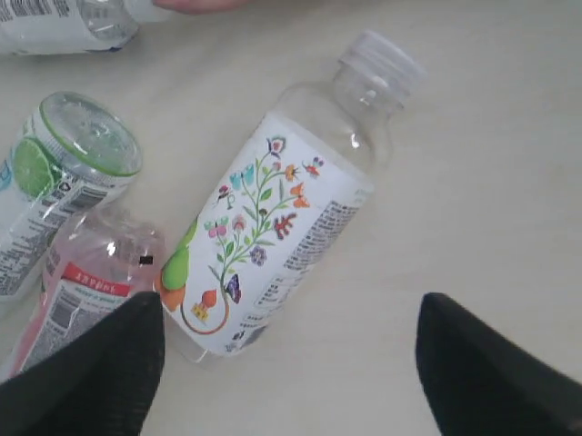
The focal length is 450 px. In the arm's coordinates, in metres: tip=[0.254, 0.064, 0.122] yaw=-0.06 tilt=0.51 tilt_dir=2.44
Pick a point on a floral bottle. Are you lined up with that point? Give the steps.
Floral bottle: at (273, 219)
Spot straight below the gripper: (387, 247)
Offset right in the image: about -0.042 m
Offset up in the image: about 0.018 m
Image right, in the arm's axes = (cos(yaw), sin(yaw)) = (cos(-0.06), sin(-0.06)) = (0.998, -0.060)
Image up, in the arm's axes = (-sin(yaw), cos(yaw)) = (0.060, 0.998)
Move = offset right * image right + offset up * image up = -0.042 * (0.998, -0.060) + 0.018 * (0.060, 0.998) = (-0.041, 0.020) m
New position = tip + move = (0.254, 0.064) + (-0.041, 0.020) = (0.213, 0.084) m
Length of the move = sqrt((-0.041)^2 + 0.020^2) = 0.046 m
Lined up (within 0.02 m)? 0.046 >= 0.02, so no
